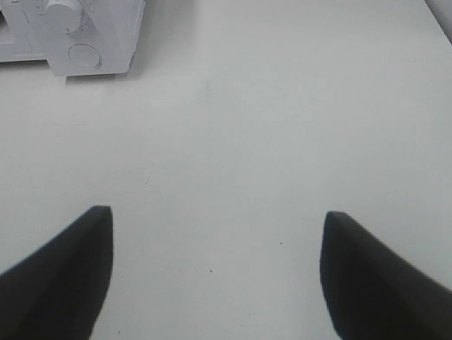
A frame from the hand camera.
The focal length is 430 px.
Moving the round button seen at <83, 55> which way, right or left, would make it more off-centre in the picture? Left.
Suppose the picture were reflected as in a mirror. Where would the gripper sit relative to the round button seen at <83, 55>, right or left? Left.
